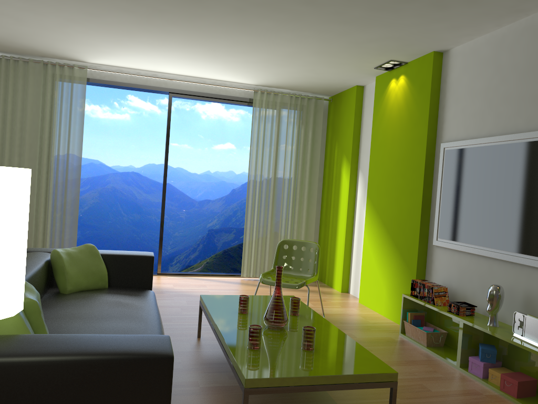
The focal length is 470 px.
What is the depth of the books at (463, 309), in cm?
365.6
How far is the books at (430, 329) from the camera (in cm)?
401.2
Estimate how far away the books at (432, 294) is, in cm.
404.8
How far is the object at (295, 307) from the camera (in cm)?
339.2
